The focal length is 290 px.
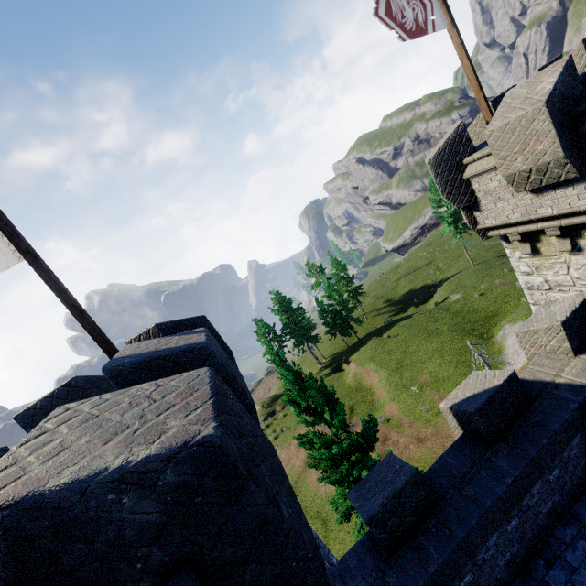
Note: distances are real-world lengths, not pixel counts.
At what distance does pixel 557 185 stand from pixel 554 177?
0.51 metres

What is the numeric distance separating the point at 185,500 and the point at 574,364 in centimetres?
861

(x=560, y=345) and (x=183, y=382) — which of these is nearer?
(x=183, y=382)

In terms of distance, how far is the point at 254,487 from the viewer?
5.70 feet

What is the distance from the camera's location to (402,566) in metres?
5.22

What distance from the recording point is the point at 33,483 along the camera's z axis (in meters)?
1.49

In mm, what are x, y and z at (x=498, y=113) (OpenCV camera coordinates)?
(4949, -4310, 7055)

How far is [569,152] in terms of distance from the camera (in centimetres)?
614

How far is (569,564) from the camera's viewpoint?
5.32 m

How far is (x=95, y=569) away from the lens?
150cm

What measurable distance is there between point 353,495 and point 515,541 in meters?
3.00

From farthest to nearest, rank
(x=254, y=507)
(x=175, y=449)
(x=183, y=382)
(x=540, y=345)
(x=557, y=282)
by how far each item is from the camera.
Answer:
(x=557, y=282) → (x=540, y=345) → (x=183, y=382) → (x=254, y=507) → (x=175, y=449)

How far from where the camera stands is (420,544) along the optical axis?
5352 mm

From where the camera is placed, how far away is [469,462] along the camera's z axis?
6.09 m

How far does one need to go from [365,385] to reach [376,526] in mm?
29698

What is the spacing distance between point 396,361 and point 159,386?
105 feet

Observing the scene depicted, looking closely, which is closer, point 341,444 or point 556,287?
point 556,287

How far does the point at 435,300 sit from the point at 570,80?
38.1 m

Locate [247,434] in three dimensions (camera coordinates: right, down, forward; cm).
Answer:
(-36, 111, 230)

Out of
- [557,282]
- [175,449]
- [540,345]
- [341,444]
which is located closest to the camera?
[175,449]

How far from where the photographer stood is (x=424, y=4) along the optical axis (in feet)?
23.7

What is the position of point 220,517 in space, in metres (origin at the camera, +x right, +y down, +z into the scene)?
(-0.42, 1.29, 1.68)

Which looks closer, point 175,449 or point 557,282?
point 175,449
